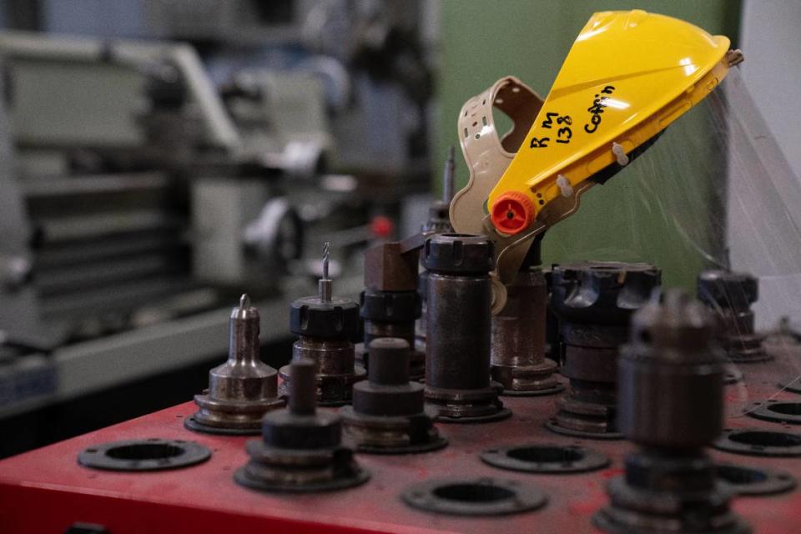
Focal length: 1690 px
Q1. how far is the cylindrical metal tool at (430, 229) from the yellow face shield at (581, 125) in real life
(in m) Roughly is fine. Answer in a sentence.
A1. The distance of the yellow face shield at (581, 125) from the cylindrical metal tool at (430, 229) is about 0.2 meters.

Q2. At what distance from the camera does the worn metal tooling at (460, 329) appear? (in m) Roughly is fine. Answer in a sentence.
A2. Seen from the camera, the worn metal tooling at (460, 329) lies at a depth of 1.2 meters.

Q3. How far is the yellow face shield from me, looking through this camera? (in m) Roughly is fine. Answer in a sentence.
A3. From where the picture was taken, the yellow face shield is about 1.2 meters away.

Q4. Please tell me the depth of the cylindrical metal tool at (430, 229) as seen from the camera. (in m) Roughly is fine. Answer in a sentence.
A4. The distance from the camera to the cylindrical metal tool at (430, 229) comes out to 1.4 meters.

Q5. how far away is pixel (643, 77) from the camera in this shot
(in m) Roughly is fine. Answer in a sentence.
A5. The depth of pixel (643, 77) is 1.2 meters.

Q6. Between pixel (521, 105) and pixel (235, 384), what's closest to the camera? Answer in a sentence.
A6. For pixel (521, 105) versus pixel (235, 384), closer to the camera is pixel (235, 384).

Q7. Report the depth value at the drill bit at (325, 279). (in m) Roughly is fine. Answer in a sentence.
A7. From the look of it, the drill bit at (325, 279) is 1.3 meters from the camera.

